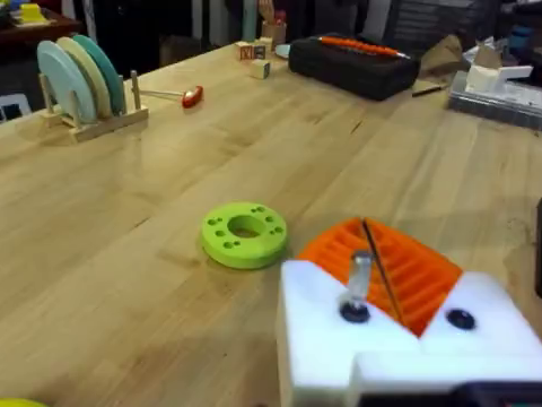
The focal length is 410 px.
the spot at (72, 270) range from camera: 376 millimetres.
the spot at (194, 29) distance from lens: 3065 millimetres.
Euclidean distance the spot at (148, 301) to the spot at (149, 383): 78 millimetres.
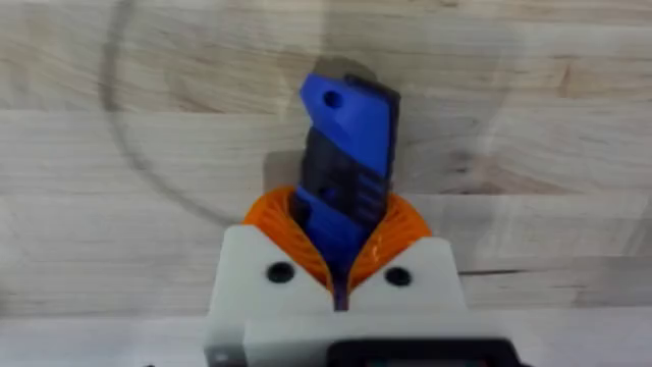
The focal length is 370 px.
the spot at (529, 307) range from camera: 257 millimetres.
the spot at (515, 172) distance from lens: 210 millimetres.
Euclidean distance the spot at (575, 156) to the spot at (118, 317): 291 millimetres.
